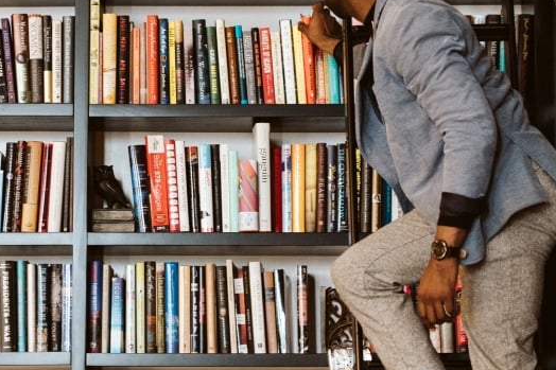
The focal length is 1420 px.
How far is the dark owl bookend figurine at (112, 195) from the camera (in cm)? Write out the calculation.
Edge pixels: (110, 165), (110, 232)
Actual size ≈ 17.1 cm
Size in the image = 232 - 165 = 67 px
Depth = focal length · actual size / size in the image = 1420 · 17.1 / 67 = 362.4 cm
